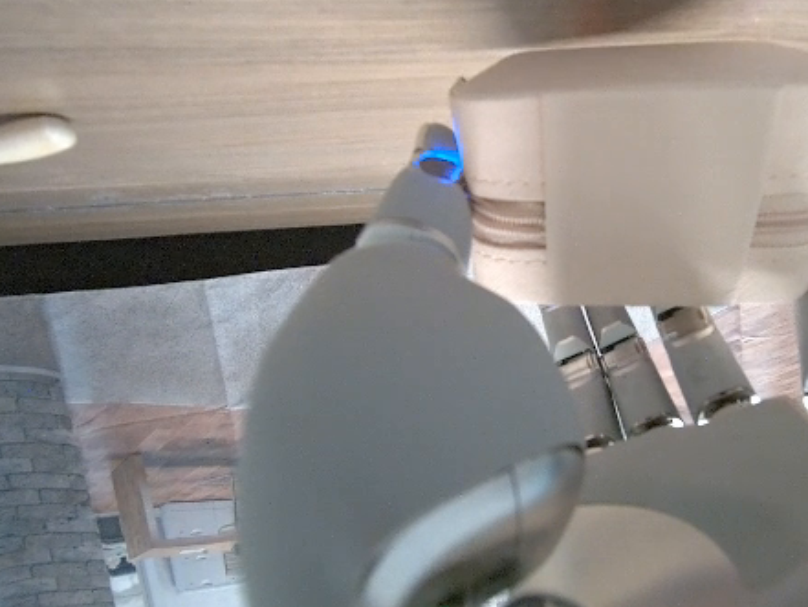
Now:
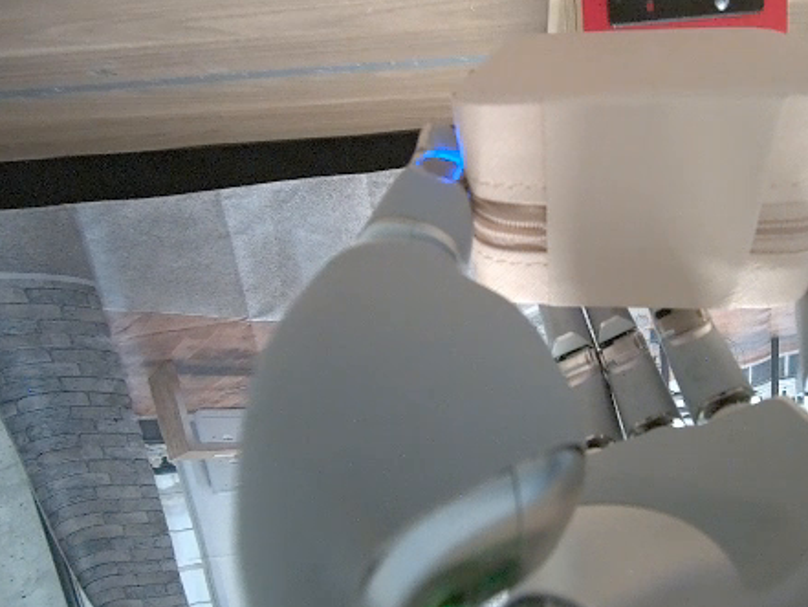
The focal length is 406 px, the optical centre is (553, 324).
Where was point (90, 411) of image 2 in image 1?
[40, 510]
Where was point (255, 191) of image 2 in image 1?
[241, 281]
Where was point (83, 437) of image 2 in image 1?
[29, 539]
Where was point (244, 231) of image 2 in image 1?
[227, 320]
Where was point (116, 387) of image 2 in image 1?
[72, 483]
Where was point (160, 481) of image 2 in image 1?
[116, 583]
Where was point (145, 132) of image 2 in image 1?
[130, 228]
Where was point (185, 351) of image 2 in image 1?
[155, 442]
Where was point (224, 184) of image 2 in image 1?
[209, 273]
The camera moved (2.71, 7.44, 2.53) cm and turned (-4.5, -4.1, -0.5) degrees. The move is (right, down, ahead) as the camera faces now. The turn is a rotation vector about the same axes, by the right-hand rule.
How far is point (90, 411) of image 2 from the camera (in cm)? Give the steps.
In image 1: (40, 510)
Lens distortion: small, but non-square pixels can throw off triangulation
Estimated depth: about 70.6 cm
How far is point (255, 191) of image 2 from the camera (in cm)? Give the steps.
In image 1: (241, 281)
Lens distortion: small, but non-square pixels can throw off triangulation
Estimated depth: about 64.4 cm
